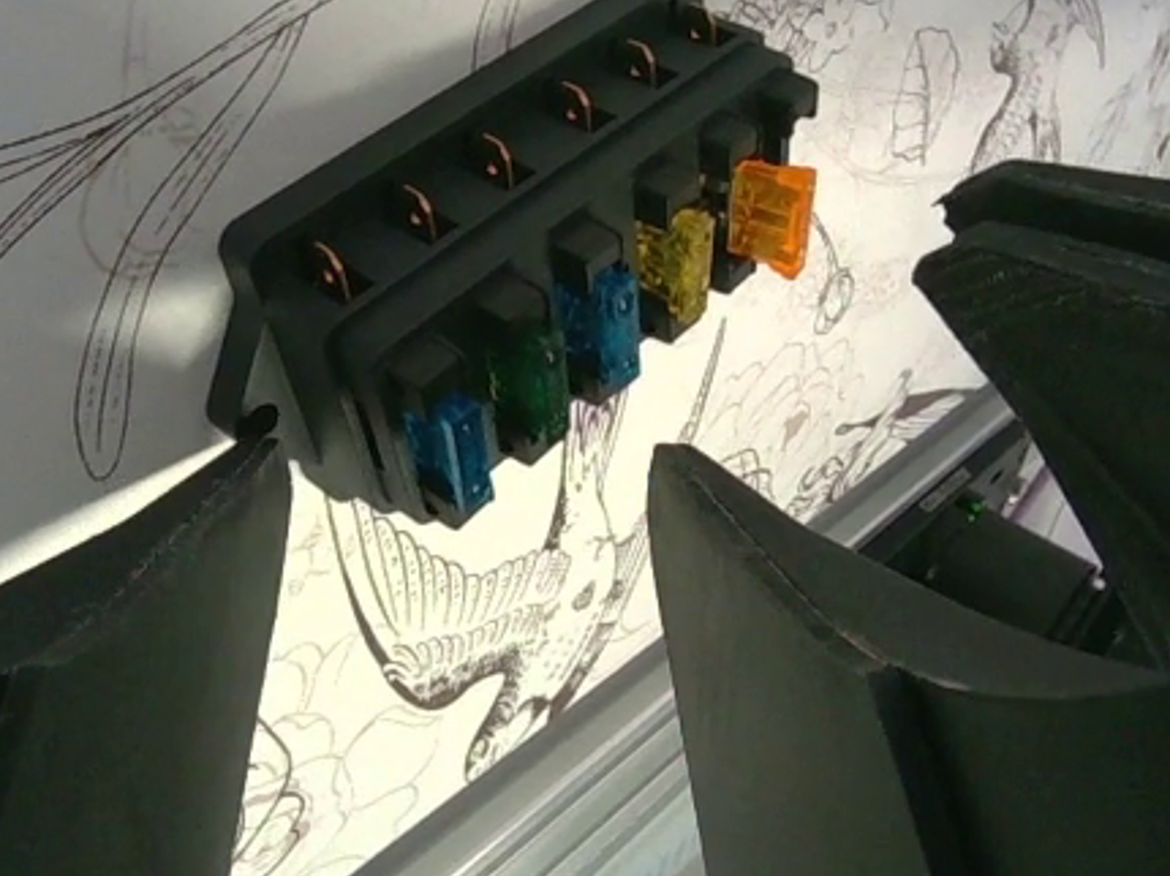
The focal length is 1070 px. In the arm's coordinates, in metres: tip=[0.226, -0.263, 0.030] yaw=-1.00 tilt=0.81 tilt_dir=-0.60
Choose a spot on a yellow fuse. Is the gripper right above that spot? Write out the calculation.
Yellow fuse: pixel (676, 254)
Where the gripper would land: (430, 461)
Gap right in the image ~ 0.044 m
Gap up in the image ~ 0.019 m
Image right, in the arm's axes = (cos(yaw), sin(yaw)) = (cos(-1.00), sin(-1.00)) = (0.540, -0.841)
Image up, in the arm's axes = (-sin(yaw), cos(yaw)) = (0.841, 0.540)
Move = gap right * image right + gap up * image up = 0.044 * (0.540, -0.841) + 0.019 * (0.841, 0.540) = (0.040, -0.027) m
Goal = tip + move = (0.226, -0.263) + (0.040, -0.027) = (0.266, -0.290) m
Length of the move = sqrt(0.040**2 + (-0.027)**2) = 0.048 m
Lined up (within 0.02 m)? 0.048 >= 0.02, so no
